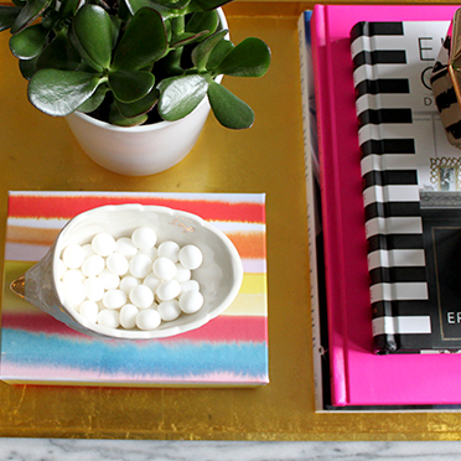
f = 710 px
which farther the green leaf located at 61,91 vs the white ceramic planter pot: white ceramic planter pot
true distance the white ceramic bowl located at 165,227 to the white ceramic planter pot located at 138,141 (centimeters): 6.3
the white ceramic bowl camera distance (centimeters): 49.0
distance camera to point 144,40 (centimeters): 40.6
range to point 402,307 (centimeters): 53.4
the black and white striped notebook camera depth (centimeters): 54.9
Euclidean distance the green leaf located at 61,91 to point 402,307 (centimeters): 30.7
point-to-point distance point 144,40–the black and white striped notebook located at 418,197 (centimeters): 27.2
